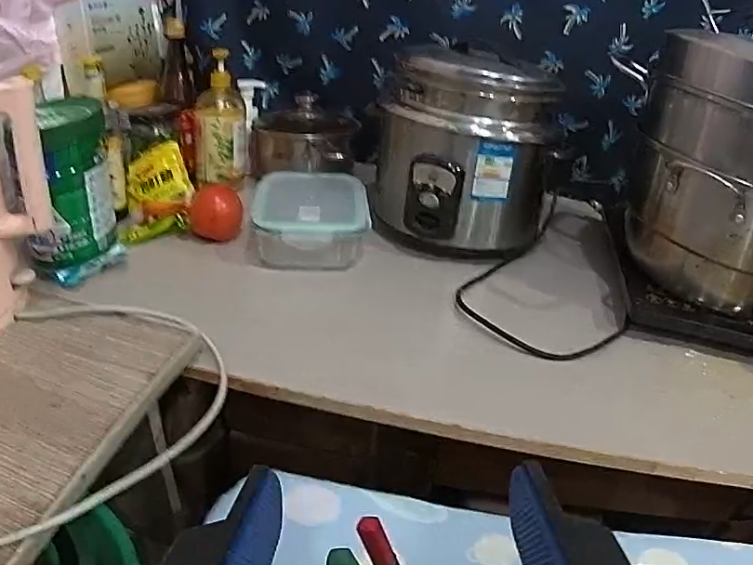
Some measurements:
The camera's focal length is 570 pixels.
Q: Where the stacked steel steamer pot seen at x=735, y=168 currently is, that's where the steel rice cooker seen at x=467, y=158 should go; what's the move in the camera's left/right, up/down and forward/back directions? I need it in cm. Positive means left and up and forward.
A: (-28.8, -3.2, -14.4)
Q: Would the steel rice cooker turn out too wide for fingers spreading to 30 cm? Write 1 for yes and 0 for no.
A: 0
